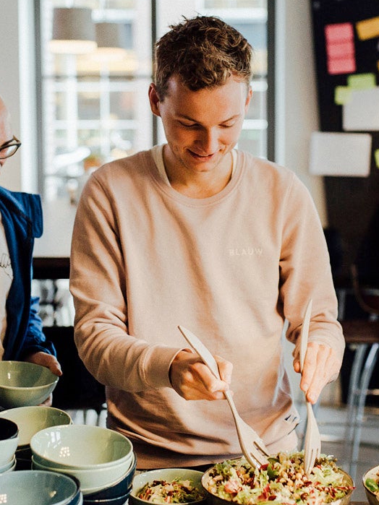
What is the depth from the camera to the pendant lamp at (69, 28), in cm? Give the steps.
Edges: (49, 44), (96, 44)
Real size parallel to the image plane ~ 28.3 cm
Size in pixels = 96 - 49 = 47 px
Focal length ~ 840 px
Distance = focal length * real size / size in pixels = 840 * 28.3 / 47 = 505.8 cm
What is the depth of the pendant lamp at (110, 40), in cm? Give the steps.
Edges: (111, 22), (111, 60)
Real size parallel to the image plane ~ 23.8 cm
Size in pixels = 60 - 22 = 38 px
Distance = focal length * real size / size in pixels = 840 * 23.8 / 38 = 526.1 cm
